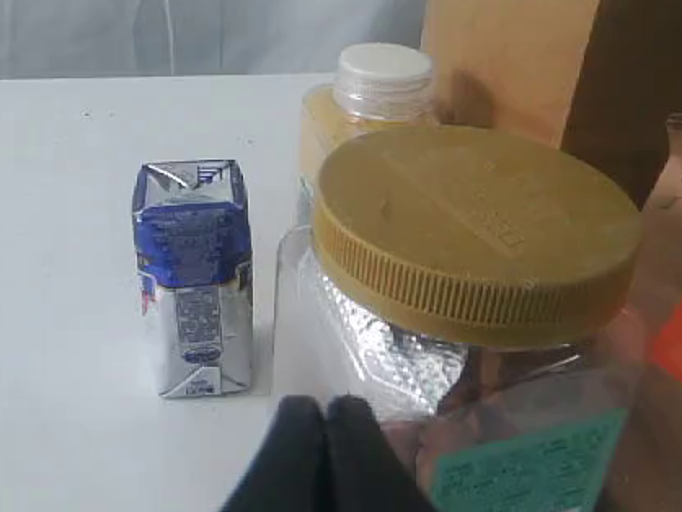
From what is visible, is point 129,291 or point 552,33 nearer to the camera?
point 552,33

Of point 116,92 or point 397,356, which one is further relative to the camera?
point 116,92

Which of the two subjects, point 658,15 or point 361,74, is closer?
point 658,15

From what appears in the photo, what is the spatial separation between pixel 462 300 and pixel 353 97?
14.3 cm

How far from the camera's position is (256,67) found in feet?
2.758

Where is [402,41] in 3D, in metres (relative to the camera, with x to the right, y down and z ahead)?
(0.063, -0.222, 0.831)

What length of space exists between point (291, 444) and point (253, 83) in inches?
25.50

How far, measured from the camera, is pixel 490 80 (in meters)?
0.348

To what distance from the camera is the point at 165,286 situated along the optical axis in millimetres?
338

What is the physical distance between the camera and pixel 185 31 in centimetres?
80.4

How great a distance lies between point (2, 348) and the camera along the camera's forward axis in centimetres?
39.4

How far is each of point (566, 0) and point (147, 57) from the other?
612 mm

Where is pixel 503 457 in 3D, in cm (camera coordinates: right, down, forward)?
(4.5, 5.6, 22.7)

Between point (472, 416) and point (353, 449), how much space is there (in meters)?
0.123

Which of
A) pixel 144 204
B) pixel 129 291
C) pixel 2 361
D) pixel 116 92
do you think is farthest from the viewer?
pixel 116 92

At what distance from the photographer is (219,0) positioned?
795 millimetres

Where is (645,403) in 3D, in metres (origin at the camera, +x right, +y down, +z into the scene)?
(0.106, 0.051, 0.287)

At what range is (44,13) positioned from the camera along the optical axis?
757 mm

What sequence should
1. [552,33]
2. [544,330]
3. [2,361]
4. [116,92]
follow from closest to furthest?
[544,330] → [552,33] → [2,361] → [116,92]

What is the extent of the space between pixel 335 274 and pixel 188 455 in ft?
0.545

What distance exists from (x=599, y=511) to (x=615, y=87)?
171 mm

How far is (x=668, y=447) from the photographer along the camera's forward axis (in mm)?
283

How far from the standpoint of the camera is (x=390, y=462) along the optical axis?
0.096 meters
